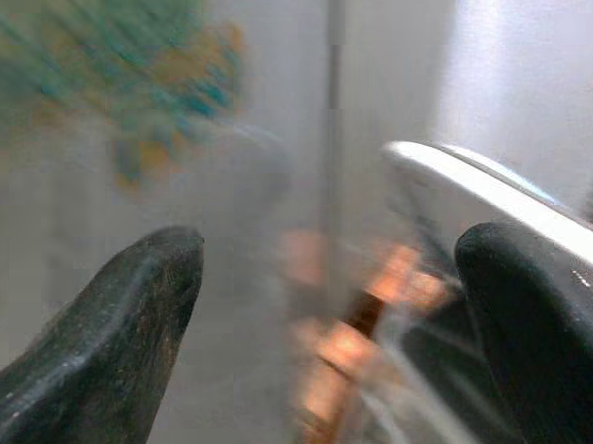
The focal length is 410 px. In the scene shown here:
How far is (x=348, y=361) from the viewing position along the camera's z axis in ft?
2.690

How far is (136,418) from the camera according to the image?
0.070m

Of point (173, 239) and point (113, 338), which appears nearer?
point (113, 338)

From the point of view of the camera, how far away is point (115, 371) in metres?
0.061

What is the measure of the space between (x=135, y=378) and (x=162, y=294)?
0.015 m

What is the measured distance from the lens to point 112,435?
64mm

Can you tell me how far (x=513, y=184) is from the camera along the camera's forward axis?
299mm

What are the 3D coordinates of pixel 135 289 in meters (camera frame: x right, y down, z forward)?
(-0.027, 0.011, 0.067)

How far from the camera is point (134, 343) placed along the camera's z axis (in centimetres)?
6.6

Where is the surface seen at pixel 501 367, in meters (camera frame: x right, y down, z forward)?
(0.042, 0.030, 0.083)

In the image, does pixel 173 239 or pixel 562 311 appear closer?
pixel 562 311

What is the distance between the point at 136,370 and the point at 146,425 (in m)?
0.015

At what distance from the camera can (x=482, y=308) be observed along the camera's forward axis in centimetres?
8.9

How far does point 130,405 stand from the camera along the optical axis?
67mm

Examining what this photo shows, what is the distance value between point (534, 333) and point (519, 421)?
0.019 meters

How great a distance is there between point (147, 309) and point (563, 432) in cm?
7.1

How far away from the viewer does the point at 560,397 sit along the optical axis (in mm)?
66

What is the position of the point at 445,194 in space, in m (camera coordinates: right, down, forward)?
(0.128, -0.024, 0.348)
